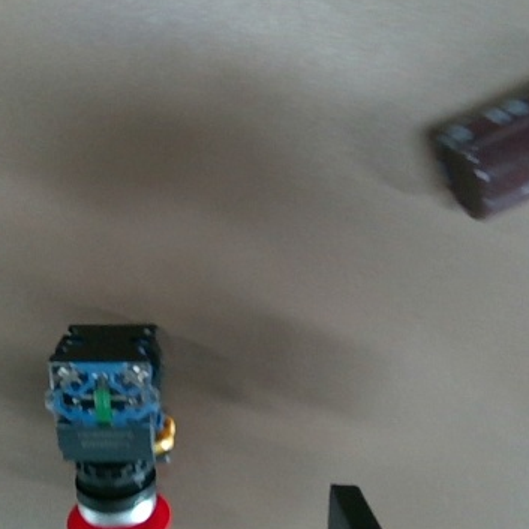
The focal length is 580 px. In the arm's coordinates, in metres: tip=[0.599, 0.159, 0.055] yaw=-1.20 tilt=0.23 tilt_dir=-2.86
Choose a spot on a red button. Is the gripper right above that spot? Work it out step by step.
Red button: at (108, 441)
Going straight down, the gripper lands at: (174, 390)
Gap right in the picture ≈ -0.021 m
Gap up in the picture ≈ -0.005 m
Picture right, in the arm's axes = (cos(yaw), sin(yaw)) = (cos(-1.20), sin(-1.20)) = (0.362, -0.932)
Picture up, in the arm's axes = (-sin(yaw), cos(yaw)) = (0.932, 0.362)
Move = gap right · picture right + gap up · picture up = -0.021 · (0.362, -0.932) + (-0.005) · (0.932, 0.362) = (-0.012, 0.018) m
Goal = tip + move = (0.599, 0.159) + (-0.012, 0.018) = (0.587, 0.177) m
Length of the move = √((-0.012)² + 0.018²) = 0.022 m
Lined up (within 0.02 m)? 0.022 ≥ 0.02, so no
